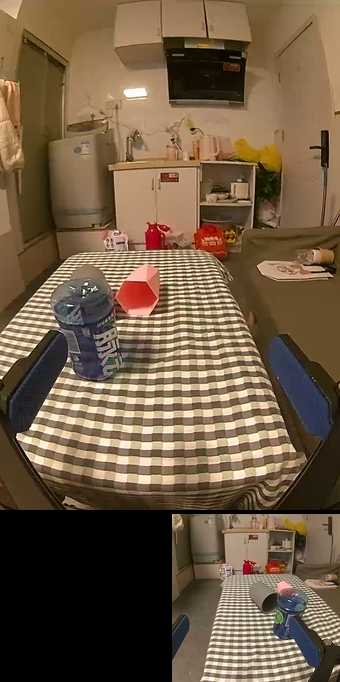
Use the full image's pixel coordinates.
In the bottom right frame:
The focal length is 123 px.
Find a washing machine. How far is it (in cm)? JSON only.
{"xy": [205, 538], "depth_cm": 181.2}
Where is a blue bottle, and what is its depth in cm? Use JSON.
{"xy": [288, 613], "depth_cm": 23.1}
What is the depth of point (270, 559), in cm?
208.7
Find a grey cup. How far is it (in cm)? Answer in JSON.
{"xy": [263, 597], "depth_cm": 33.6}
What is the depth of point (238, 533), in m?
1.861
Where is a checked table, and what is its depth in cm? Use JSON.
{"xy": [249, 644], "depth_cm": 25.2}
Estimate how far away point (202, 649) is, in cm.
75.5
